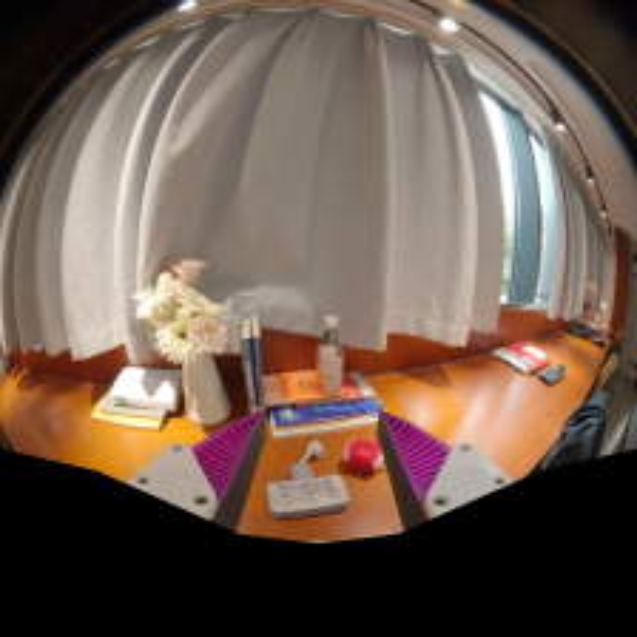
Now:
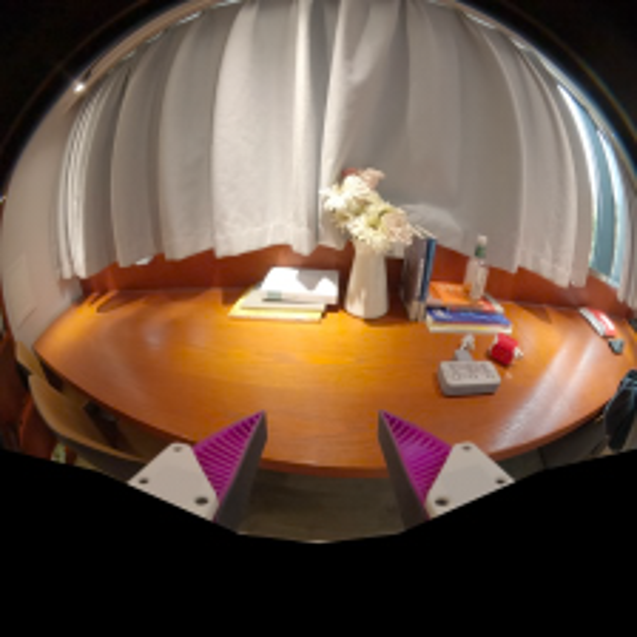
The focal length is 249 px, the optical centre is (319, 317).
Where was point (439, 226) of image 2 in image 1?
[282, 310]
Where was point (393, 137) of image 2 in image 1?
[225, 212]
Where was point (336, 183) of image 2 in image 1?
[150, 284]
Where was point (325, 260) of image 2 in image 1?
hidden
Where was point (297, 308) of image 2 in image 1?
[140, 415]
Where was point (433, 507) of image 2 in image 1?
on the gripper
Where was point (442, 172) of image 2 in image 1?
[284, 244]
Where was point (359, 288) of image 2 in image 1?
[191, 395]
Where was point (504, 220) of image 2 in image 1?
[363, 290]
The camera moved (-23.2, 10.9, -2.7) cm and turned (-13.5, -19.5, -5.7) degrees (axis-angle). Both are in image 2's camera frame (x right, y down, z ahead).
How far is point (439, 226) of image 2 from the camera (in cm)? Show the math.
Same point in image 1: (282, 310)
Lens distortion: too large to triangulate
Depth by eye ≈ 67.0 cm
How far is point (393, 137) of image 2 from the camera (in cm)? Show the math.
Same point in image 1: (225, 212)
Lens distortion: too large to triangulate
Depth by eye ≈ 55.7 cm
